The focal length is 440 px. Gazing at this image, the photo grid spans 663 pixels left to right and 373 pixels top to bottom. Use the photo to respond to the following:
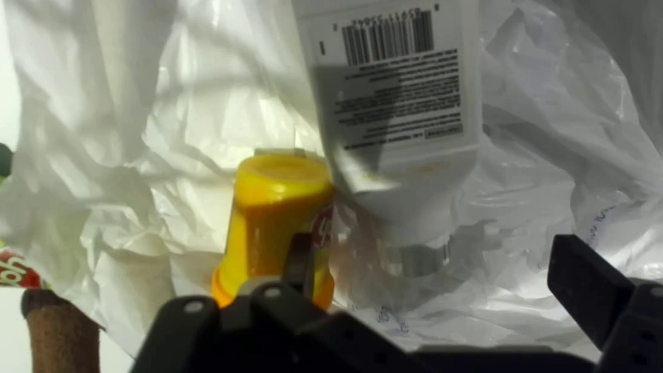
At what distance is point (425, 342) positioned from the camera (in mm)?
219

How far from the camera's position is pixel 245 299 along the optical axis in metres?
0.120

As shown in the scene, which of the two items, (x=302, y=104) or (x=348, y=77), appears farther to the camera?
(x=302, y=104)

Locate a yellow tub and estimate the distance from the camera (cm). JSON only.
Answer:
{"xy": [281, 209], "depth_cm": 15.5}

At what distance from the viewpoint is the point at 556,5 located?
0.510 feet

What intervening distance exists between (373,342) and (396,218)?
0.081 m

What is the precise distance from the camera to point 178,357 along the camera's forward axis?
9.1cm

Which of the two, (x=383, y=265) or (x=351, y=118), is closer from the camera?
(x=351, y=118)

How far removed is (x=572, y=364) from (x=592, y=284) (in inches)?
1.88

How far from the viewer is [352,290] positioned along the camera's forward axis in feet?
0.651

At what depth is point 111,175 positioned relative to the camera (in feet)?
0.578

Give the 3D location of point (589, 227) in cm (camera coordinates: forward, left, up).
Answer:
(17.0, -10.2, -1.6)

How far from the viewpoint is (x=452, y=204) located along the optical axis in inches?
6.47

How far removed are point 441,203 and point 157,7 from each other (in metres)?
0.126

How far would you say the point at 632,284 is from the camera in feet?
0.395

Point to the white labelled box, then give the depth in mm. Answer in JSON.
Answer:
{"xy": [390, 90], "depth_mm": 139}

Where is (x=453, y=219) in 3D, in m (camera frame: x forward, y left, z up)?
(0.172, -0.048, -0.013)

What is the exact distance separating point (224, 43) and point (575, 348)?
22.3cm

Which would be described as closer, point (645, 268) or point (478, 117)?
point (478, 117)
